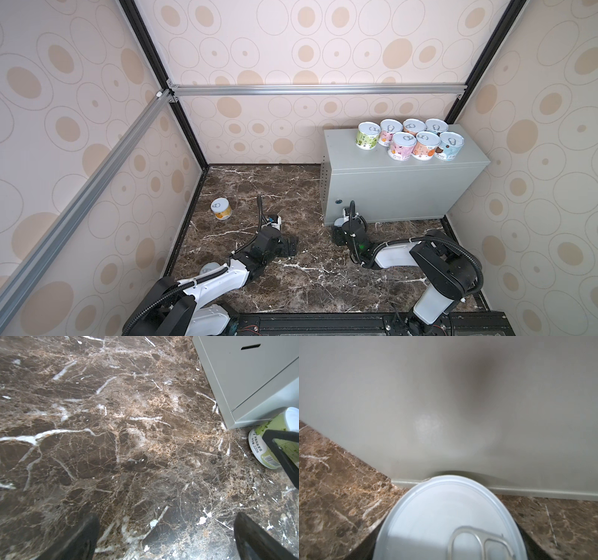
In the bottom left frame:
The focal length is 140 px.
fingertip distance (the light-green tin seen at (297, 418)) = 24 cm
